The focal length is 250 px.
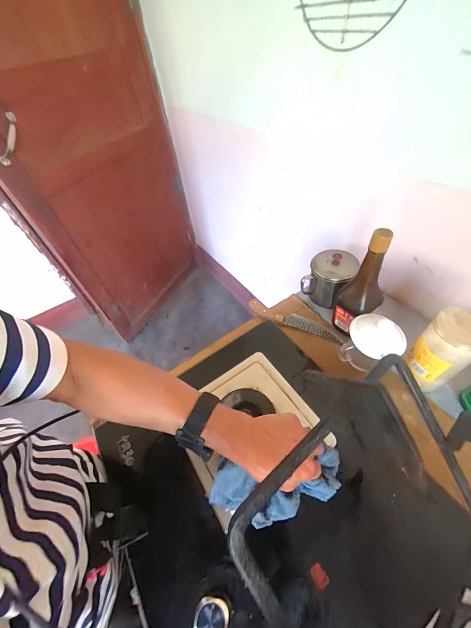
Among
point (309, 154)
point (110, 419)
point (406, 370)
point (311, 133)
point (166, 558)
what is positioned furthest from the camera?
point (309, 154)

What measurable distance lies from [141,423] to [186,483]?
0.36m

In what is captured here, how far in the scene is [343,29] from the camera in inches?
18.12

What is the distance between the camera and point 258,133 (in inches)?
42.41

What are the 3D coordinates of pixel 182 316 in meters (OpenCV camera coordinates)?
(-0.360, 0.017, 1.700)

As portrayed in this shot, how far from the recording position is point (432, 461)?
1.481 ft

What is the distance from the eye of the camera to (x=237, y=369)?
507 mm

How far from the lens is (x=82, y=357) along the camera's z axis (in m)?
0.28

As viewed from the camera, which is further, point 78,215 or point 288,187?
point 288,187

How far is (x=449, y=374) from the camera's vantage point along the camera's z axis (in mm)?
465

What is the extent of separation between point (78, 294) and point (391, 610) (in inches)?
73.63

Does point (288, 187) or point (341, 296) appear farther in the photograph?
point (288, 187)

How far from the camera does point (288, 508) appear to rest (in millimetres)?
348

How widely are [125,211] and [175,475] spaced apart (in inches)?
54.78

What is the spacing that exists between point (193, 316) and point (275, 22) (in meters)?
1.40

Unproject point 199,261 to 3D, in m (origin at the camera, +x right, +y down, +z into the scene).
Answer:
(-0.253, -0.365, 1.767)

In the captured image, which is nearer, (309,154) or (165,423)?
(165,423)

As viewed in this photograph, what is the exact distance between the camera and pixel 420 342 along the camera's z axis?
0.47 meters

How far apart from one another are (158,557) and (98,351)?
1.539 ft

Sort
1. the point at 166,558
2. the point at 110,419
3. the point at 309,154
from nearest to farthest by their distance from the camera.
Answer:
the point at 110,419 < the point at 166,558 < the point at 309,154

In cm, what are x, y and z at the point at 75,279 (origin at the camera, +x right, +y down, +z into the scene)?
(-97.8, -20.8, 153.9)

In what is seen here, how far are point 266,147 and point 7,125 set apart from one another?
3.213 feet

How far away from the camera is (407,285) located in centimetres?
66.0
